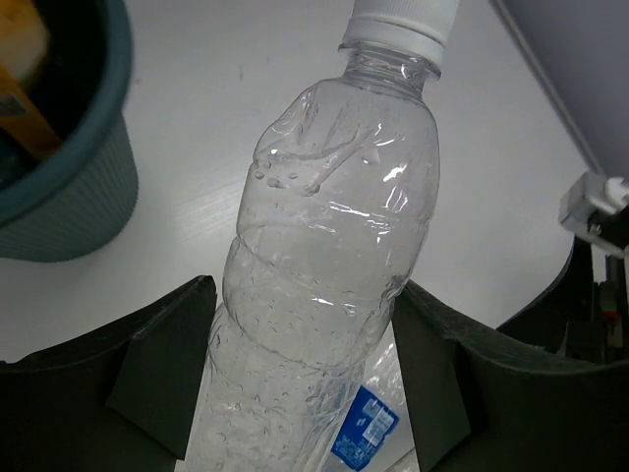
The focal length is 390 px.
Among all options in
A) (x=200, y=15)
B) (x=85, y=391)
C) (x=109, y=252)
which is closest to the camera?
(x=85, y=391)

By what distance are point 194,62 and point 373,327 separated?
1.496ft

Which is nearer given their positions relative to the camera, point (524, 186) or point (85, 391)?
point (85, 391)

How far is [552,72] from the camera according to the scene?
2.175 feet

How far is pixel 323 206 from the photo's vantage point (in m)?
0.117

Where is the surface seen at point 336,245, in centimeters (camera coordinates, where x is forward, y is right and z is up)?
(12.0, 0.6, -0.1)

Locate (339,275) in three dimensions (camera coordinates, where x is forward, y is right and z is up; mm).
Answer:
(123, 7, -11)

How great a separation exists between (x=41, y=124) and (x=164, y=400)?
0.214 meters

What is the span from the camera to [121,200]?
0.348 metres

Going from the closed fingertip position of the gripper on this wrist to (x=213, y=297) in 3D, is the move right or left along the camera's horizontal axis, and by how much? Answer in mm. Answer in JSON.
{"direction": "left", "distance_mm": 34}

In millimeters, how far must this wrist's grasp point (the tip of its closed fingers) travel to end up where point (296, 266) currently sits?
27

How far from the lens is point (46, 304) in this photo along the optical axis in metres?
0.381

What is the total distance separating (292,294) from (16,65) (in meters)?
0.190

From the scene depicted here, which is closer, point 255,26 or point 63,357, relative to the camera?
point 63,357

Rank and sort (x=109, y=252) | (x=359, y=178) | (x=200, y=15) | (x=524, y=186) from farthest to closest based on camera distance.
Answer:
(x=524, y=186)
(x=200, y=15)
(x=109, y=252)
(x=359, y=178)

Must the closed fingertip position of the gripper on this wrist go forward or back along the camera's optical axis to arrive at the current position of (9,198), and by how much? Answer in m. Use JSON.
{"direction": "forward", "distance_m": 0.026}

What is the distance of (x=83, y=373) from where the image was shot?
0.218ft

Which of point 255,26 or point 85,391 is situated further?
point 255,26

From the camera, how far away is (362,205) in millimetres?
117

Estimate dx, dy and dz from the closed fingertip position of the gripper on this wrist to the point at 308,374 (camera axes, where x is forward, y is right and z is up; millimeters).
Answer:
(-20, 3, -29)

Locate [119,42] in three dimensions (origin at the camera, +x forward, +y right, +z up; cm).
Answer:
(20.5, -10.7, 10.7)

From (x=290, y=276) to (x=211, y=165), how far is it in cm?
36.3

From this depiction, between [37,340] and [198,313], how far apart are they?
0.348 metres

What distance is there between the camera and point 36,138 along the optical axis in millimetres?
240

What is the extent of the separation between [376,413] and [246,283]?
1.042 feet

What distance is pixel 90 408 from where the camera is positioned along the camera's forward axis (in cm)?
6.8

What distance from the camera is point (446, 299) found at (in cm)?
50.6
